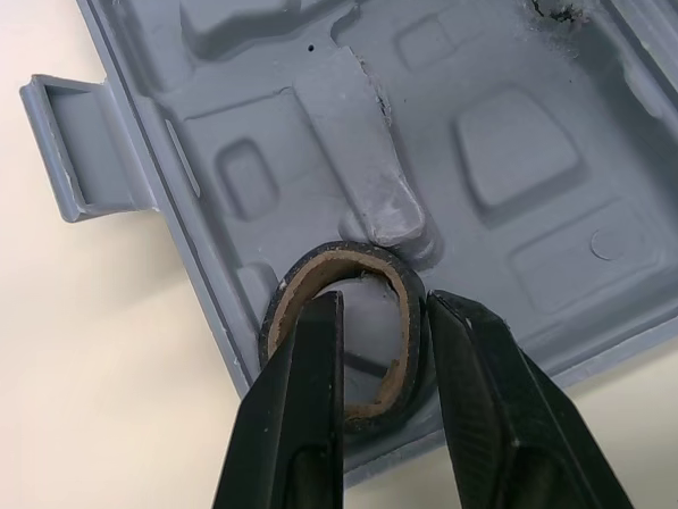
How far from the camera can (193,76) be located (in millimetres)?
129

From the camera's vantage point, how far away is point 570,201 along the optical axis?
4.17 inches

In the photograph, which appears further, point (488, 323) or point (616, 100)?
point (616, 100)

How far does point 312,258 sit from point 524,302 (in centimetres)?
5.1

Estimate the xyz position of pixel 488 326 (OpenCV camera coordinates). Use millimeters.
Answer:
(26, 12, 75)

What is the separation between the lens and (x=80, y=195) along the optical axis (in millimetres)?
105

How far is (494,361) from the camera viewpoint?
6.7 cm

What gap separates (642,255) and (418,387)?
0.061 metres

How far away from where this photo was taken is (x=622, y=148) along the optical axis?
10.5cm

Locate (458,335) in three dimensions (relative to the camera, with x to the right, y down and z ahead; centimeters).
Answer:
(2.1, 1.4, 7.8)

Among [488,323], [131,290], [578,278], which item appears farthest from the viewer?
[131,290]

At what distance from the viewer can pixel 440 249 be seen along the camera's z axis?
0.109 metres

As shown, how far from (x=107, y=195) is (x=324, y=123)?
5.7 centimetres

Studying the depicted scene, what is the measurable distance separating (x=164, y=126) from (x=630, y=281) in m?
0.123

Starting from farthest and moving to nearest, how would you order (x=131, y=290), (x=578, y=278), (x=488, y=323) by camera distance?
(x=131, y=290), (x=578, y=278), (x=488, y=323)

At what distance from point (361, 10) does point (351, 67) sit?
0.074ft

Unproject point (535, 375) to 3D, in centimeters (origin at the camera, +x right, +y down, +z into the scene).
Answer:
(3.0, 1.8, 6.6)

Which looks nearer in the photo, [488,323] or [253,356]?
[488,323]

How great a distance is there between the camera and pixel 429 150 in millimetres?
114

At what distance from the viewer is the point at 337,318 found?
0.086 metres

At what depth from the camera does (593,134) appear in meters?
0.107

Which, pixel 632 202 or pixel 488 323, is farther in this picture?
pixel 632 202

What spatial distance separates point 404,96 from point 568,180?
0.153 ft
